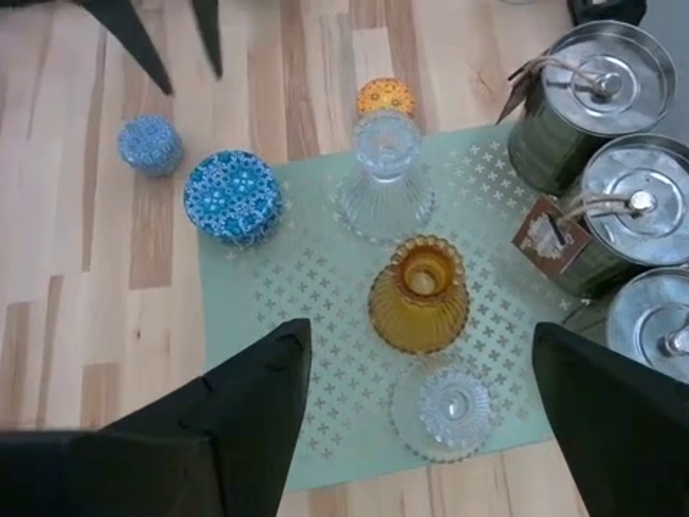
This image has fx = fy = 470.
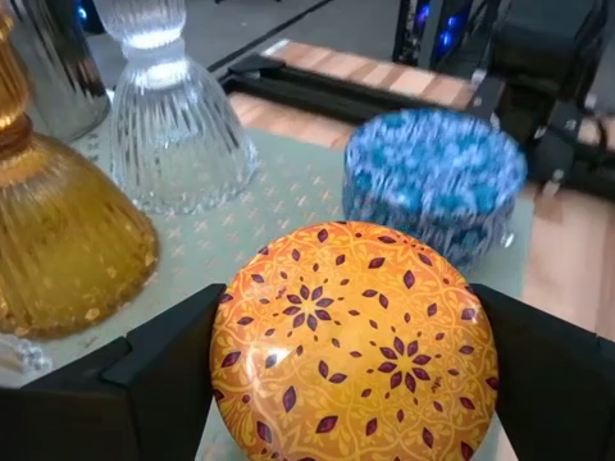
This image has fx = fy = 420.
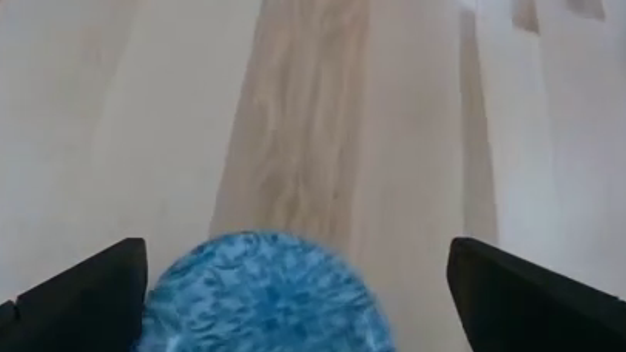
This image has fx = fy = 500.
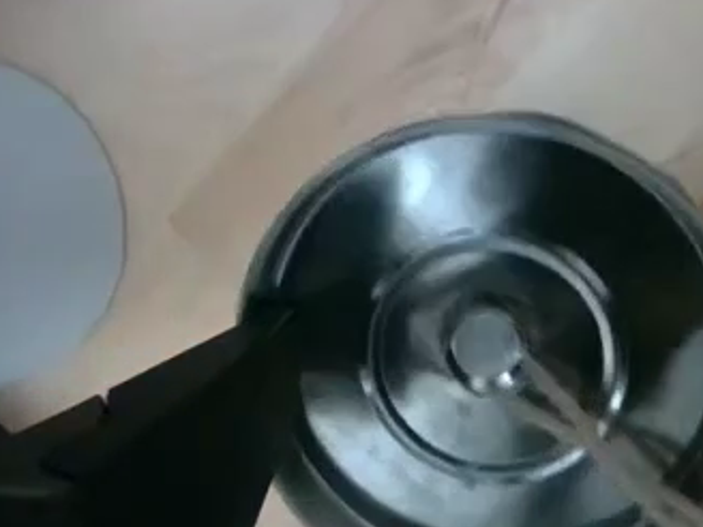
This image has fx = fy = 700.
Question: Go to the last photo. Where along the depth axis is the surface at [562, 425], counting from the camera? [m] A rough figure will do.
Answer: 0.10m

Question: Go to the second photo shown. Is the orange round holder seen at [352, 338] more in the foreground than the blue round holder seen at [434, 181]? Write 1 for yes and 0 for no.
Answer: 1

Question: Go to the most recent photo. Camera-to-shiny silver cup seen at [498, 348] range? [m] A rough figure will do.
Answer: 0.10m

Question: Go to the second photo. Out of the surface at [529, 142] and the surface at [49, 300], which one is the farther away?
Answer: The surface at [529, 142]

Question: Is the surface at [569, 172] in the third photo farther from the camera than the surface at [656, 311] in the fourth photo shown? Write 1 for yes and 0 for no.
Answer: 1

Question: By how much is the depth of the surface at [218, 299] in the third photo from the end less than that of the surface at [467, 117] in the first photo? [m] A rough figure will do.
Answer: 0.44m

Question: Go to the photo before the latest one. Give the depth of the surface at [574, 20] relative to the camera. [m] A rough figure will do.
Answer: 0.30m

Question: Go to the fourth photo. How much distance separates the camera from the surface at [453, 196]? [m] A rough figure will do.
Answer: 0.10m

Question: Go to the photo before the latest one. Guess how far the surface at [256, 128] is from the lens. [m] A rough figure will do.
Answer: 0.18m

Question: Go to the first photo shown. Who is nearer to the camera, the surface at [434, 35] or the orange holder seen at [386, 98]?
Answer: The orange holder seen at [386, 98]

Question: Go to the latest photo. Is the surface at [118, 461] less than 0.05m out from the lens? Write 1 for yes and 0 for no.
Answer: 0

